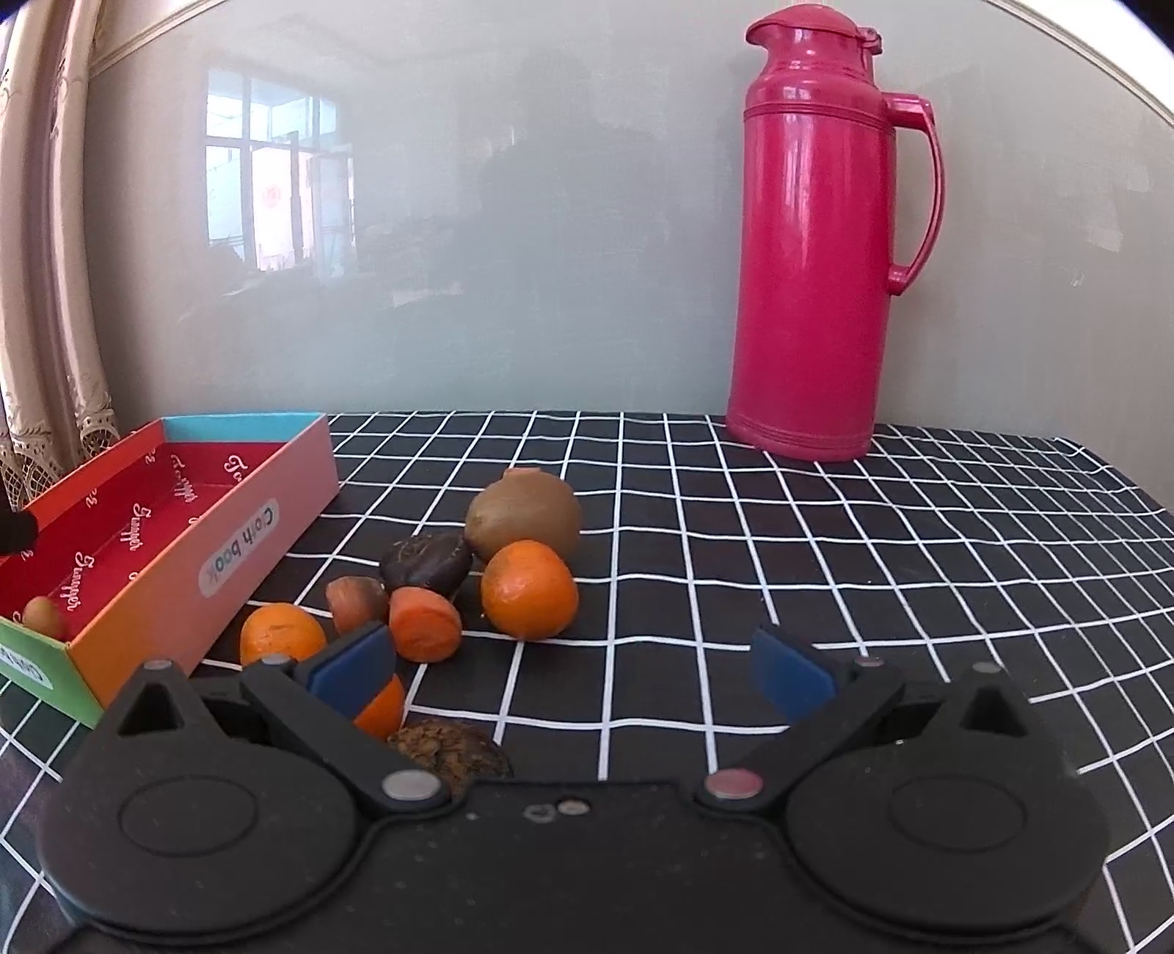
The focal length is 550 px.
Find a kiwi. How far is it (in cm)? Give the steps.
Pixel: (527, 505)
Opposite edges: (466, 515), (581, 513)
Span in the image = √((581 - 466)² + (515 - 513)²) = 115 px
Actual span ≈ 5.6 cm
Distance = focal length · actual span / span in the image = 550 · 5.6 / 115 = 26.8 cm
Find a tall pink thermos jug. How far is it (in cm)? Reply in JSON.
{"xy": [821, 276], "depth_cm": 35.5}
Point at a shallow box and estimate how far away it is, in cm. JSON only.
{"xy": [173, 571], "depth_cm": 18.7}
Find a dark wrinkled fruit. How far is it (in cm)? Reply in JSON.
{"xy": [434, 561], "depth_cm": 23.6}
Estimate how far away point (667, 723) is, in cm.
19.1
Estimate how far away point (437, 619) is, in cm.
21.1
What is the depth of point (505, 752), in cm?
17.9
